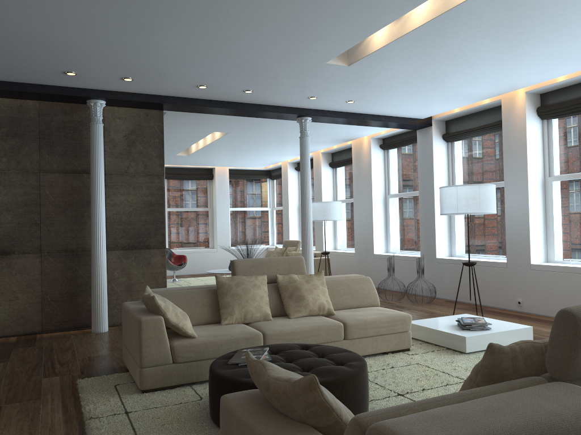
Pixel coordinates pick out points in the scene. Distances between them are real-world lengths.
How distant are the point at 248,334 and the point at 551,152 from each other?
16.7ft

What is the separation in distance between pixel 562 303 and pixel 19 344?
654 cm

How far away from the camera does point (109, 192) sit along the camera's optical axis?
661 centimetres

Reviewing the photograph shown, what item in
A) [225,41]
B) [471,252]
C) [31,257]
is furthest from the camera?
[471,252]

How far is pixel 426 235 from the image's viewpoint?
8.62 meters

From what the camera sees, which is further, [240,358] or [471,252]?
[471,252]

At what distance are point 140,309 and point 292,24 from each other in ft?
9.02

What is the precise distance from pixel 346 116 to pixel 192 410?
5398 millimetres

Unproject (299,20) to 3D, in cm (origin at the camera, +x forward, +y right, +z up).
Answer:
(426, 7, 167)

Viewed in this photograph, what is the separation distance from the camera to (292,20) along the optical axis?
168 inches

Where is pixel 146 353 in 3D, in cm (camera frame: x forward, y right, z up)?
(378, -109, -102)

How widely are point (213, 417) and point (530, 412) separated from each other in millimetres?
2157

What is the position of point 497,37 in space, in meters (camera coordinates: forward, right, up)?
(4.75, 1.95, 1.71)

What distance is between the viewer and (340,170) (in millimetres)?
11827

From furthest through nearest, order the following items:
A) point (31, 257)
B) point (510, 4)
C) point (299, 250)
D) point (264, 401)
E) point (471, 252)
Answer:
point (299, 250) → point (471, 252) → point (31, 257) → point (510, 4) → point (264, 401)

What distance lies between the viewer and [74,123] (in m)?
6.44

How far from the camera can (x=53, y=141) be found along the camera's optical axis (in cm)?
633

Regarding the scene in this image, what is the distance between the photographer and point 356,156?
10535mm

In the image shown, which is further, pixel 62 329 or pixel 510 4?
pixel 62 329

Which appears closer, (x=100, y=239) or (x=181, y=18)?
(x=181, y=18)

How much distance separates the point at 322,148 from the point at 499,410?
9973 mm

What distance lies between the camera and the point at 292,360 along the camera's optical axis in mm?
3396

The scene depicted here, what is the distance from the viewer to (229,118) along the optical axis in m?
7.98
